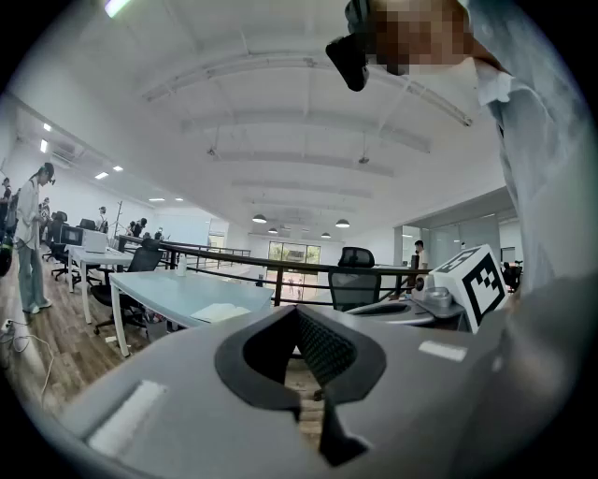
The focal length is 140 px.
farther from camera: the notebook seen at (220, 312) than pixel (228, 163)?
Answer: No.
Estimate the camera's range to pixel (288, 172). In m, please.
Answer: About 4.443 meters.
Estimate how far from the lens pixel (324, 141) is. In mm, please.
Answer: About 3052 millimeters.
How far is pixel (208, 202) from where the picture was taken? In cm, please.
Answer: About 412.9 centimeters.
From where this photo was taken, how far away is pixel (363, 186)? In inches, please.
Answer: About 182.5 inches.
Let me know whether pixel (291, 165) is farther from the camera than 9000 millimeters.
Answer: No.
